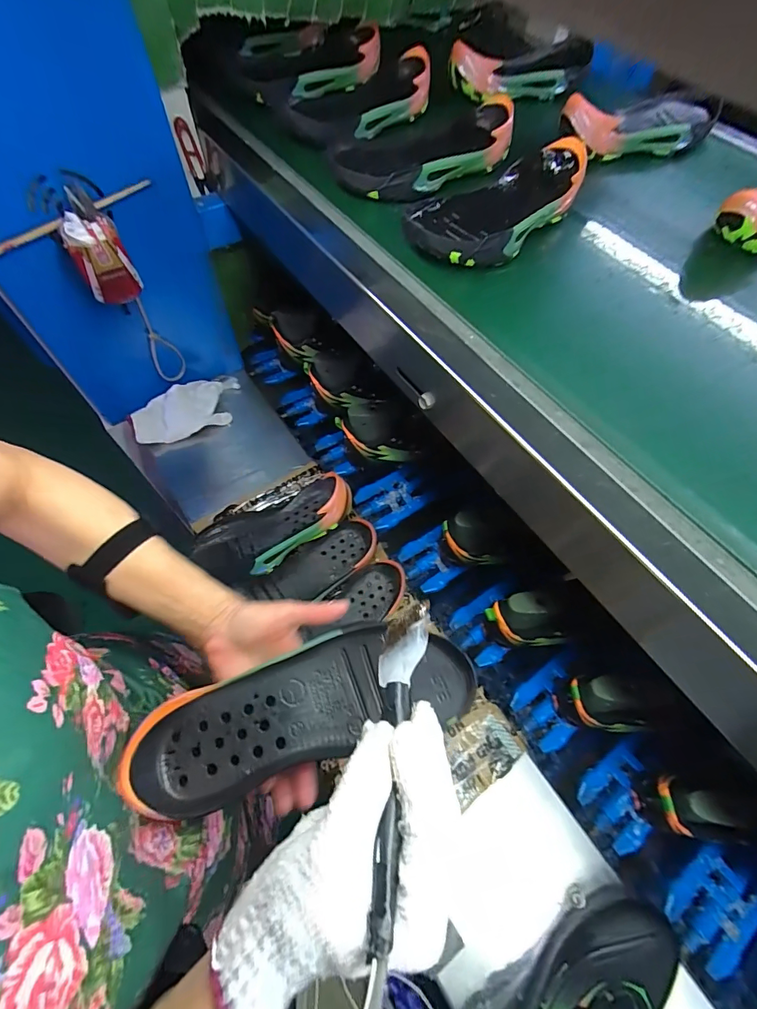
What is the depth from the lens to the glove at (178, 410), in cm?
81.7
